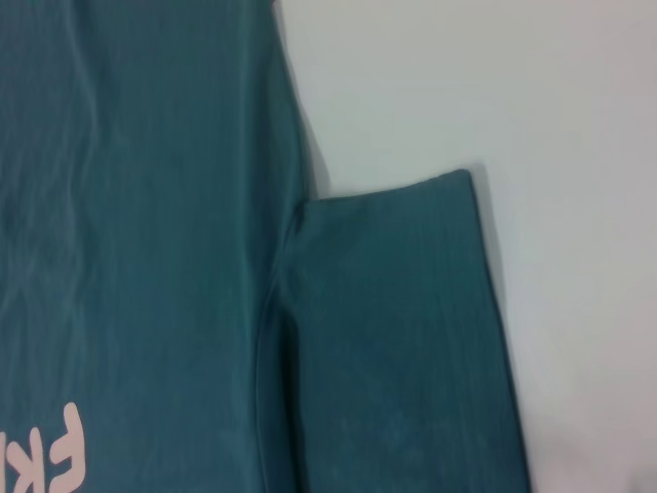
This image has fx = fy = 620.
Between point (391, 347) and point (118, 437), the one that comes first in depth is point (391, 347).
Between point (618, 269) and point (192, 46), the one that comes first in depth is point (618, 269).
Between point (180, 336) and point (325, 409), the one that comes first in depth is point (325, 409).
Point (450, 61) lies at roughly 10.5 inches from the camera.
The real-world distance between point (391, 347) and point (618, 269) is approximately 3.4 inches.
